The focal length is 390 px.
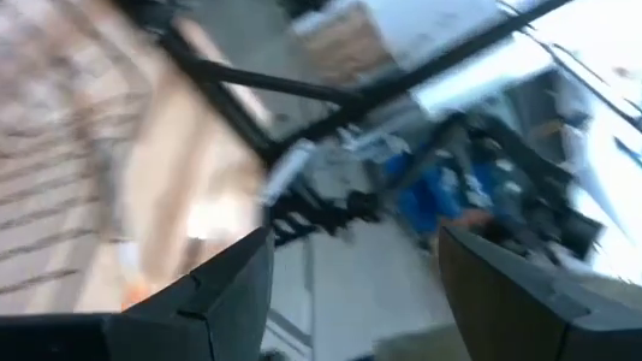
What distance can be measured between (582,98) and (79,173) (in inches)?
144.31

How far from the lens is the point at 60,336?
35 mm

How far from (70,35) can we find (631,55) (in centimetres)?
357.8

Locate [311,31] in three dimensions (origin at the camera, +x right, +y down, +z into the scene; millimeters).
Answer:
(-95, -1570, 4098)

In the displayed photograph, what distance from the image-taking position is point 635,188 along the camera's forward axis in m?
2.881

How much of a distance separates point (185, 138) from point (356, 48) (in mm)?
3867

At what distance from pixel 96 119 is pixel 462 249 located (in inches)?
17.71

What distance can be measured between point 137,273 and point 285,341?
171.2 centimetres

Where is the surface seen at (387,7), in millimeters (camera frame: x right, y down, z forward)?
(715, -1848, 4129)

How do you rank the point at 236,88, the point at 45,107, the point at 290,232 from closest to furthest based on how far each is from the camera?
the point at 45,107, the point at 236,88, the point at 290,232

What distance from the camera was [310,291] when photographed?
2372mm

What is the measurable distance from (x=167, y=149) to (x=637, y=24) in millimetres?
3500

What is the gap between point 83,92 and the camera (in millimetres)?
430

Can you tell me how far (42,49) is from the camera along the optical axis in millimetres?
405

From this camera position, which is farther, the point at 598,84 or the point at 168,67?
the point at 598,84

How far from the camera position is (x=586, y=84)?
3067 mm

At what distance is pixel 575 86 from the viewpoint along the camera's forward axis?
3.128 meters

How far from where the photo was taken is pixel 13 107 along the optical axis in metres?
0.352

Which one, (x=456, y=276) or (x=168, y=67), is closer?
(x=456, y=276)

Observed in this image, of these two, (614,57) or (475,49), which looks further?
(614,57)

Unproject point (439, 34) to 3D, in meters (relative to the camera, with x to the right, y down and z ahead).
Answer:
(1.286, -1.586, 4.180)

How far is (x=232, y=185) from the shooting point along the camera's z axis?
62.1cm

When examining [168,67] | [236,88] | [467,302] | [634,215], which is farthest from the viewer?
[634,215]
